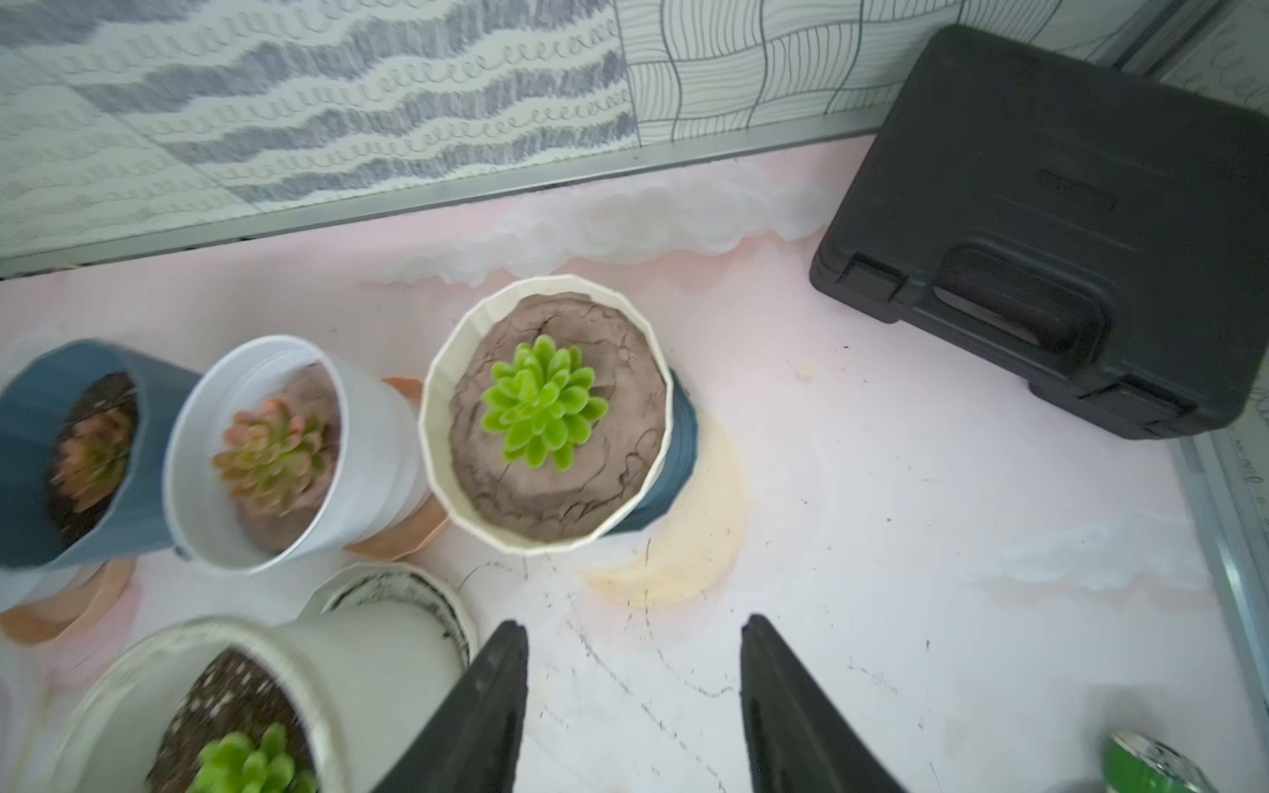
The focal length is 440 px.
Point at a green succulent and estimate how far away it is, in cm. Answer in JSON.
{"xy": [544, 408], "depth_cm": 22.3}
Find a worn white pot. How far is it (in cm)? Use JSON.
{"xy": [377, 491], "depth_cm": 27.3}
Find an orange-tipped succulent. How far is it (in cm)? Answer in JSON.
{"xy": [275, 466], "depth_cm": 26.0}
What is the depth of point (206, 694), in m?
0.25
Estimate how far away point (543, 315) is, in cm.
25.5
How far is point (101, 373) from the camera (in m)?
0.32
